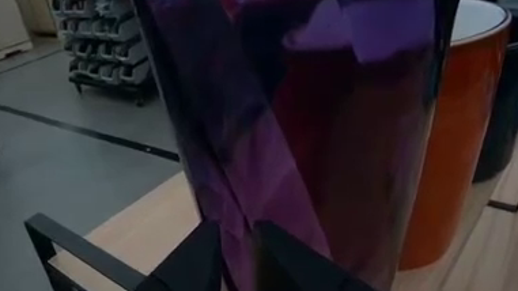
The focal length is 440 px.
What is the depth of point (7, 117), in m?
3.218
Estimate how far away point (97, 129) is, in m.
2.773
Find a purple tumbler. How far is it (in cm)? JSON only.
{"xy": [298, 33], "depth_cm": 9.5}
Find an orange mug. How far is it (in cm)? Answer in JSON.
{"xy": [479, 40], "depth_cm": 16.2}
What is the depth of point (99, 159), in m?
2.417
